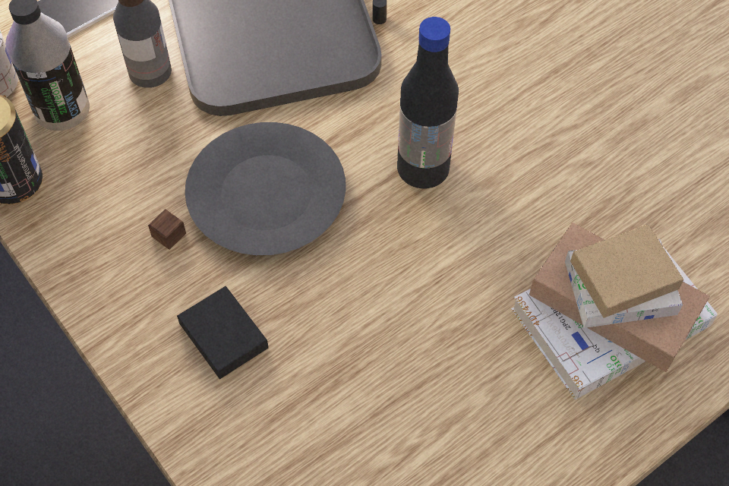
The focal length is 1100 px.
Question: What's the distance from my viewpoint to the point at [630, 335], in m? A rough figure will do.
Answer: 1.1 m

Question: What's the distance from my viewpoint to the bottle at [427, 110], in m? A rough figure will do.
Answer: 1.1 m

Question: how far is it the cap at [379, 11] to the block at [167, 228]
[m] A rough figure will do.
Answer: 0.4 m

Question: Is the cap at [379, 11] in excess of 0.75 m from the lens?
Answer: yes

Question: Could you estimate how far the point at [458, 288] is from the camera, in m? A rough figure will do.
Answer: 1.2 m

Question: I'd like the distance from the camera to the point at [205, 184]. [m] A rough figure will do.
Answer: 1.2 m

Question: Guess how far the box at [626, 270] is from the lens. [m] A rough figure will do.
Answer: 1.1 m

